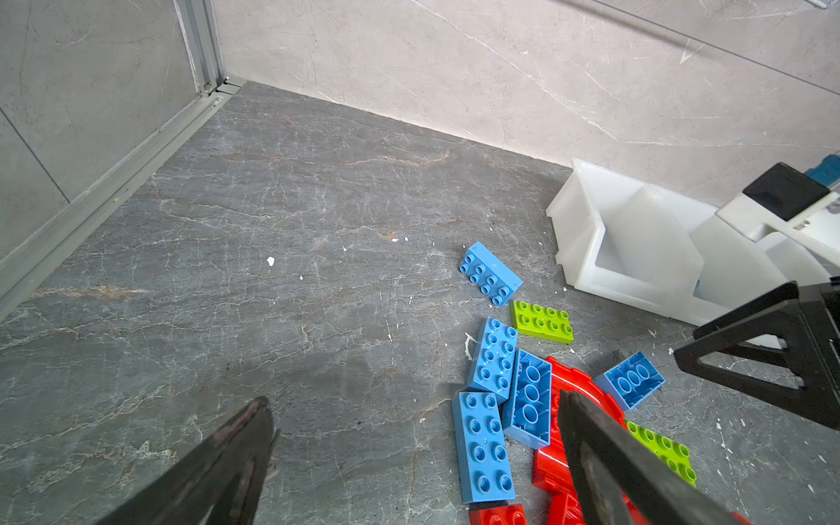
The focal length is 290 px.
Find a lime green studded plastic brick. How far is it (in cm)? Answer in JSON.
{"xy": [538, 321], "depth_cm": 30.7}
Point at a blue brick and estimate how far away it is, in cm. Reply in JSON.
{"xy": [479, 438], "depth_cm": 21.6}
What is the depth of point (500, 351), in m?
0.27
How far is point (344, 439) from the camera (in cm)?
21.0
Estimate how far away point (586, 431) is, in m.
0.08
